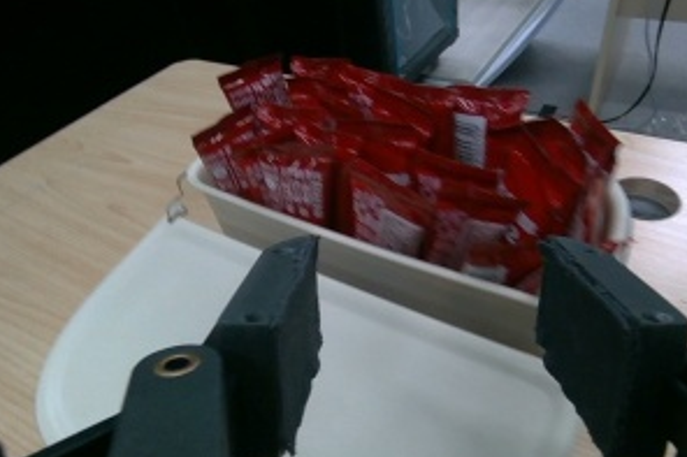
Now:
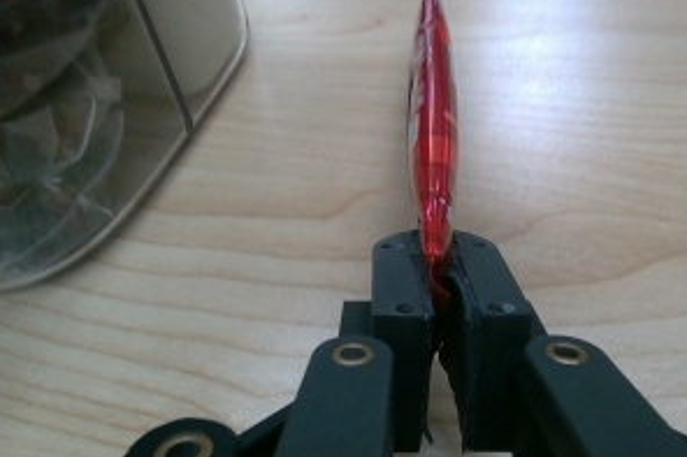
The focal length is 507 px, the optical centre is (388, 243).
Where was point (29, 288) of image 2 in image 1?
out of view
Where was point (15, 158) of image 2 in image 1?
out of view
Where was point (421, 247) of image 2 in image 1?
on the gripper
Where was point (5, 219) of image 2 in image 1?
out of view
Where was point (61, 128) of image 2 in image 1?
out of view
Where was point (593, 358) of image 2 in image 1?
on the gripper
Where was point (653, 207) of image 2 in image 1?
out of view
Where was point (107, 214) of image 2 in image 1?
out of view
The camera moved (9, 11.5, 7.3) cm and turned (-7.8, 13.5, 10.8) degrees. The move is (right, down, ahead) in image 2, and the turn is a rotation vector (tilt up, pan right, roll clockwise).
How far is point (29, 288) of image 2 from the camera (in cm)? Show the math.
In image 1: out of view, so can't triangulate
Depth ≈ 13.7 cm
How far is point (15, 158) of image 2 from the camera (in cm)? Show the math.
In image 1: out of view, so can't triangulate
Depth ≈ 11.1 cm
